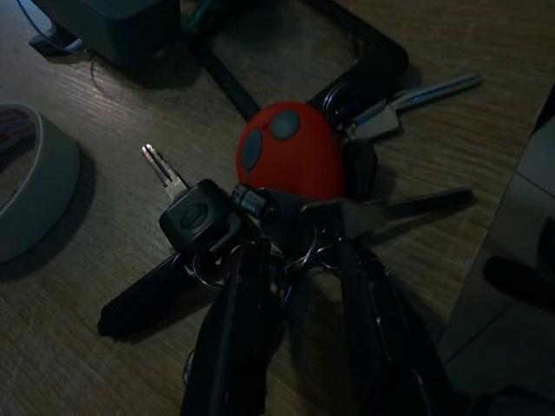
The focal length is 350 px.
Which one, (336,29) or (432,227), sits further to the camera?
(336,29)

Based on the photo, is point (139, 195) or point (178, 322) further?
point (139, 195)

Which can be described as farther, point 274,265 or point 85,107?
point 85,107

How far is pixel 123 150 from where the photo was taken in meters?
0.18

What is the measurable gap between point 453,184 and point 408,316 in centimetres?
6.7

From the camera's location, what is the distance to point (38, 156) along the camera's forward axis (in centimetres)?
15.7

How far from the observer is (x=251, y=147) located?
0.13 meters

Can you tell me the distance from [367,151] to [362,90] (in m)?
0.03

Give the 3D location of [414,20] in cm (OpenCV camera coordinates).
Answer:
(6.3, -8.7, 15.5)

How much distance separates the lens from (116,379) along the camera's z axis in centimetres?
13.2

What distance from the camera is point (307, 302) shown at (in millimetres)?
122

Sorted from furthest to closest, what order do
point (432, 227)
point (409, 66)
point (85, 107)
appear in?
point (85, 107)
point (409, 66)
point (432, 227)

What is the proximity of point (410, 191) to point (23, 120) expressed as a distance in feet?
0.68

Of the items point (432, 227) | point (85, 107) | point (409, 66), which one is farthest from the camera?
point (85, 107)

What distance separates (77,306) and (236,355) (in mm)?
115

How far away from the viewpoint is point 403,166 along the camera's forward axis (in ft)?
0.42

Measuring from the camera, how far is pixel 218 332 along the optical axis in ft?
0.24

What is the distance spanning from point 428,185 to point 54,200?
167 millimetres

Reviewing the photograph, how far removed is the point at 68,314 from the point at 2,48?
0.780 feet

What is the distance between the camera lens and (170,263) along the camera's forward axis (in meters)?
0.13

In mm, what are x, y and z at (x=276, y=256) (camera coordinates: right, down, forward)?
(0, 16, 119)

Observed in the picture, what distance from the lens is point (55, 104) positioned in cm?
21.3

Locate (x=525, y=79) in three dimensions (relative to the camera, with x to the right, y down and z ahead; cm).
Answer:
(9.4, -5.0, 12.9)
